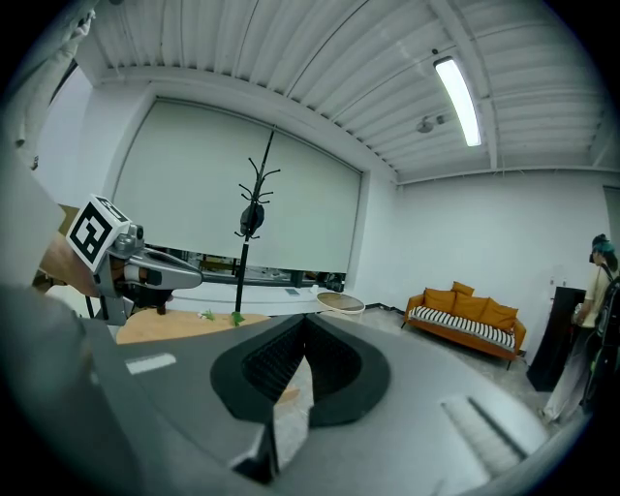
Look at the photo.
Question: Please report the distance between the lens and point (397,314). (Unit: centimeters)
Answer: approximately 240.8 centimeters

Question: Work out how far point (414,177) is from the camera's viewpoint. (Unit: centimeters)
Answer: approximately 243.1 centimeters

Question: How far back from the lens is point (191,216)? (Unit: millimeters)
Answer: approximately 1360 millimeters

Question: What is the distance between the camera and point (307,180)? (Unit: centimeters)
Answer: approximately 202.0 centimeters

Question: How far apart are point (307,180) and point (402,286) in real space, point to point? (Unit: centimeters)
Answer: approximately 260.7 centimeters

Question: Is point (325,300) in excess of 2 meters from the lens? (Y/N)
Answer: N

